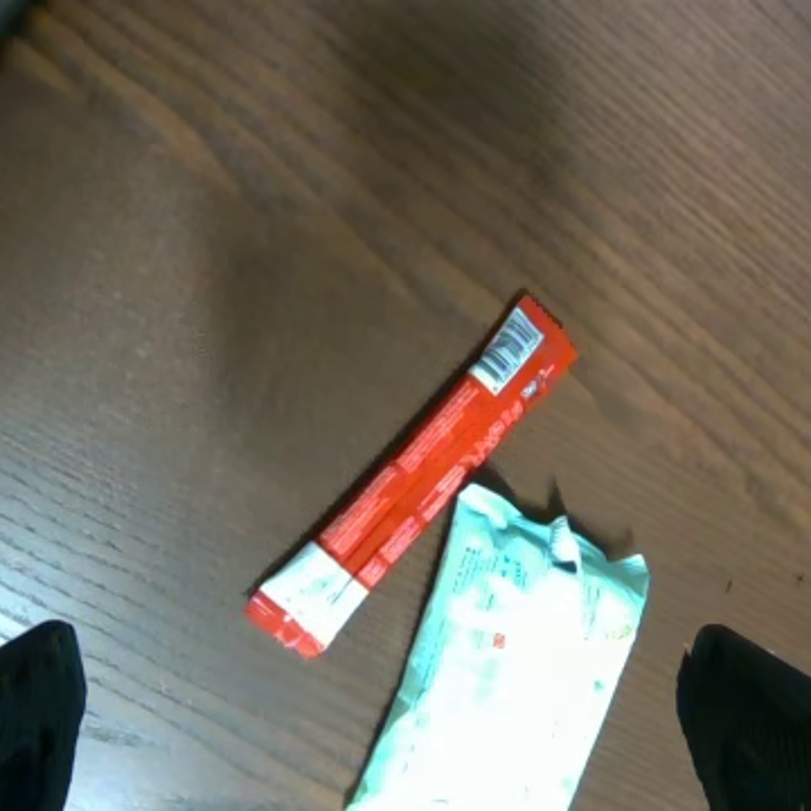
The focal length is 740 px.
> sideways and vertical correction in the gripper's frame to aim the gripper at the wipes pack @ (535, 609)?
2.2 inches to the right / 4.1 inches down
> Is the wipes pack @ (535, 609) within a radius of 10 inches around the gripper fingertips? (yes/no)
Yes
